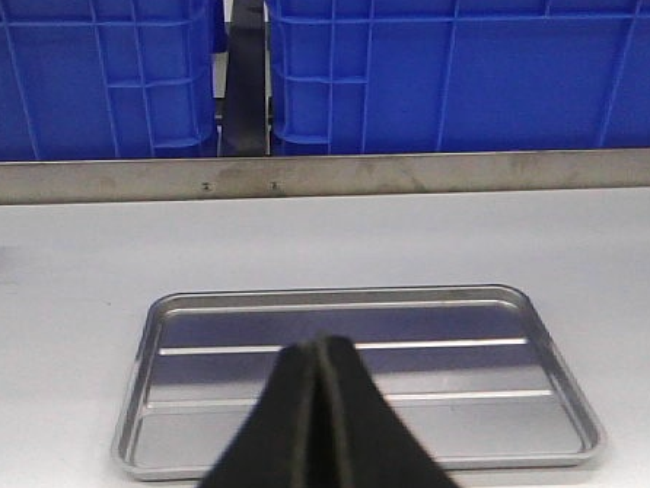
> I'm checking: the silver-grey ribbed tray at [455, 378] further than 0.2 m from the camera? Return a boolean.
True
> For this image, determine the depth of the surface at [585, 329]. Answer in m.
The depth is 0.450 m.
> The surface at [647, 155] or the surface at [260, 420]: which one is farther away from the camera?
The surface at [647, 155] lies farther out.
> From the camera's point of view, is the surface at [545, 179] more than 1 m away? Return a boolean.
False
